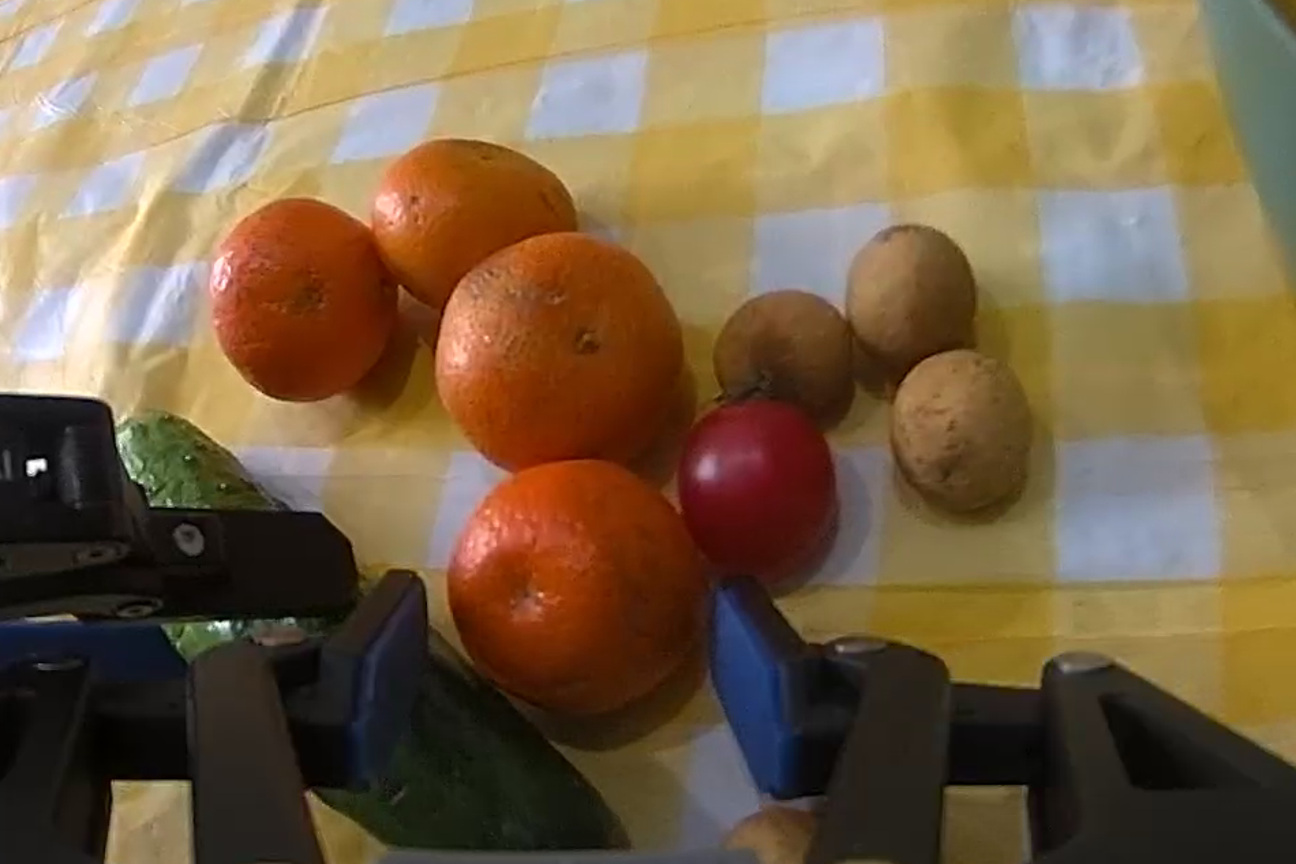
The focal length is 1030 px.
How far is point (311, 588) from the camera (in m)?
0.149
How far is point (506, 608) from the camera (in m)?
0.160
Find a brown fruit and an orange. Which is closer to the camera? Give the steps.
Brown fruit: pixel (785, 348), depth ≈ 18.1 cm
Orange: pixel (572, 569), depth ≈ 15.6 cm
Compare the depths: 15.6 < 18.1
Closer: orange
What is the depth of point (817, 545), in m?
0.174
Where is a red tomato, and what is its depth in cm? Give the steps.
Location: (761, 502)
Edges: (680, 491), (836, 491)
Size in the image = 836 - 680 = 156 px
True size ≈ 2.7 cm
Distance = focal length * true size / size in the image = 1030 * 2.7 / 156 = 17.8 cm
